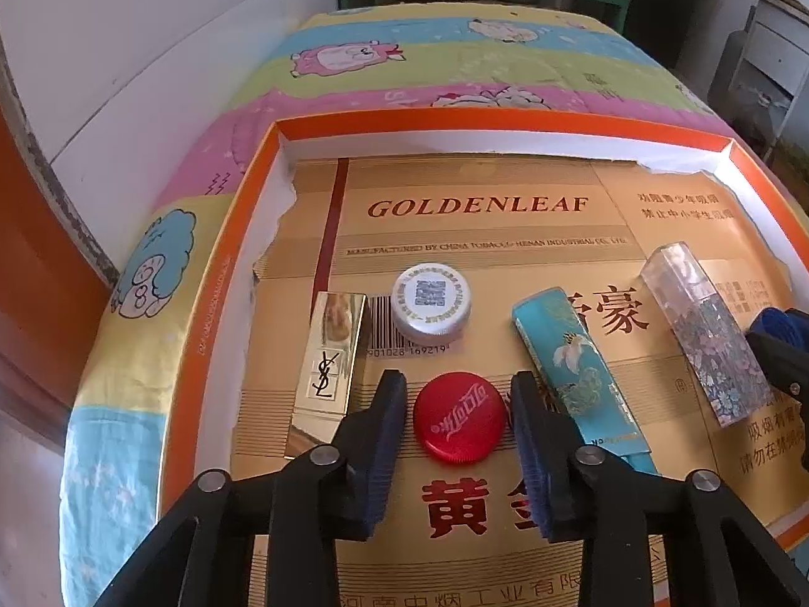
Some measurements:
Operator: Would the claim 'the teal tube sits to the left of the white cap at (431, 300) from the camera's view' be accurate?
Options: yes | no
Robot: no
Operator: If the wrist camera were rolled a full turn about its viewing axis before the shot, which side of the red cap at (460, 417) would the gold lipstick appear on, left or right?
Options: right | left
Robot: left
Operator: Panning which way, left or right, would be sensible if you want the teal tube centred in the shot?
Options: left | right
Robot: right
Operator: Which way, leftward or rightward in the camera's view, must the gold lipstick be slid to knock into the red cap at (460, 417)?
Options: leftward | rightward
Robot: rightward
